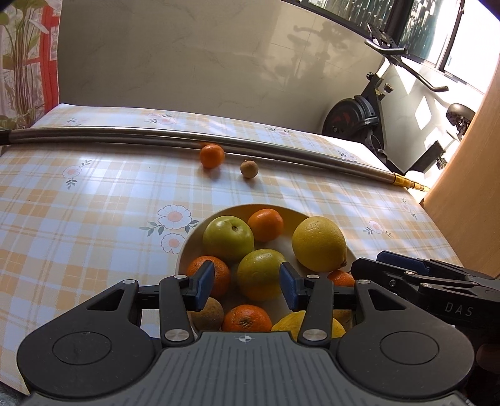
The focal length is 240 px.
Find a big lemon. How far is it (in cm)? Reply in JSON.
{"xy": [319, 244], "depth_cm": 22.5}
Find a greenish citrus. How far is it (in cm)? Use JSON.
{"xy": [261, 275], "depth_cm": 18.0}
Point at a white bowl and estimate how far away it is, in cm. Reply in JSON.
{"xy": [187, 244], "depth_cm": 21.2}
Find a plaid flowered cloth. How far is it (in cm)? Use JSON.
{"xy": [78, 203], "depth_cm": 24.1}
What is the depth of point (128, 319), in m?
0.065
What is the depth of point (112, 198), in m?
0.262
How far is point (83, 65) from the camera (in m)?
1.146
